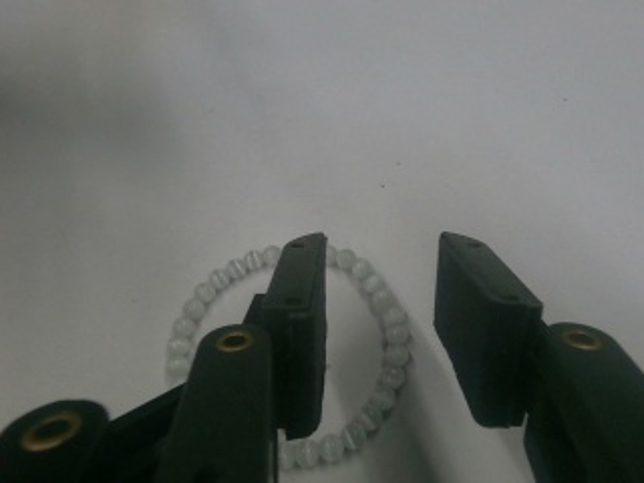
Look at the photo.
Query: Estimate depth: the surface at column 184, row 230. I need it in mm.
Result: 147 millimetres
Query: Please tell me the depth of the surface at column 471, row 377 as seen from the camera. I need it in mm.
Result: 74 millimetres
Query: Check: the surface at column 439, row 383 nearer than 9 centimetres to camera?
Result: no
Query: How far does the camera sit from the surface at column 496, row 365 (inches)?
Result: 2.7 inches
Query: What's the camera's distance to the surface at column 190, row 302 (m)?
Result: 0.132 metres
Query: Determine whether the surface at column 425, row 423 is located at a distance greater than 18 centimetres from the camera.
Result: no
